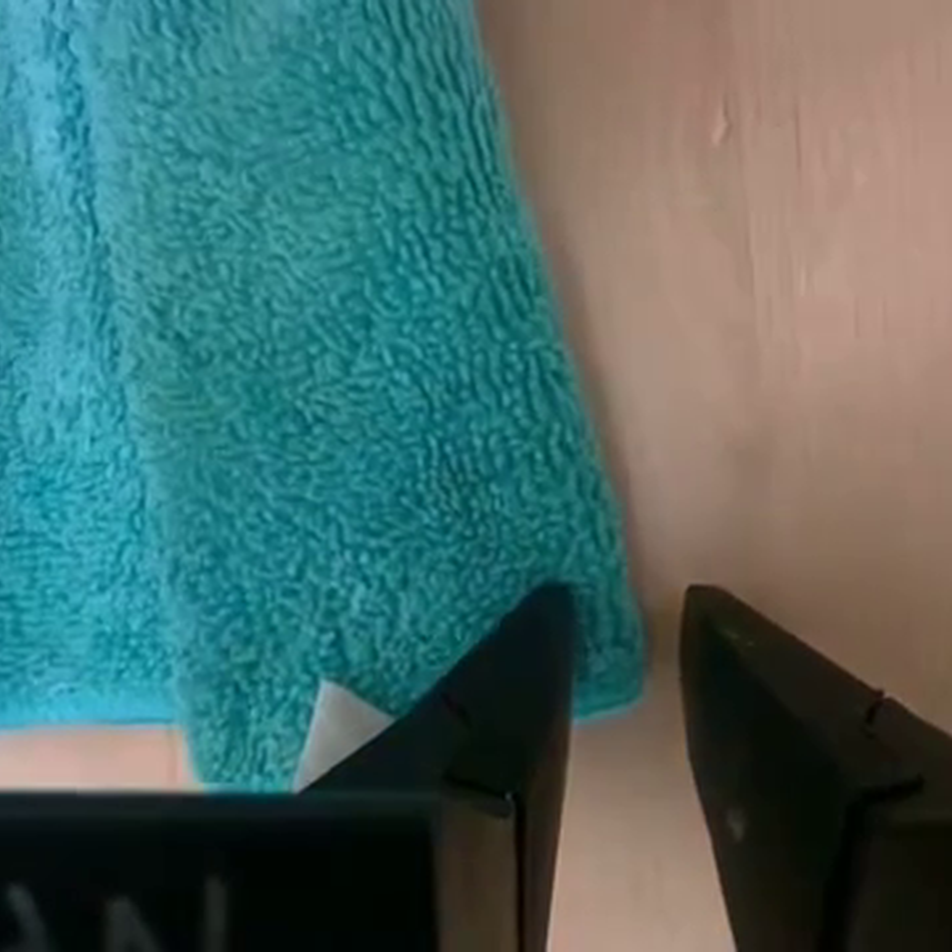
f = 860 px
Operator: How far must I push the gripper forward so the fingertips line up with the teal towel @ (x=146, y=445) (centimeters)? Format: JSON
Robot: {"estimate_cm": 2.3}
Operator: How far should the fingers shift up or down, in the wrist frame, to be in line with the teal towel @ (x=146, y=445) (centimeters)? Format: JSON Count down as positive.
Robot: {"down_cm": -1.8}
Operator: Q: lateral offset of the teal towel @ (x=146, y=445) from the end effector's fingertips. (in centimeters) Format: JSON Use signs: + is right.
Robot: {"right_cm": -6.9}
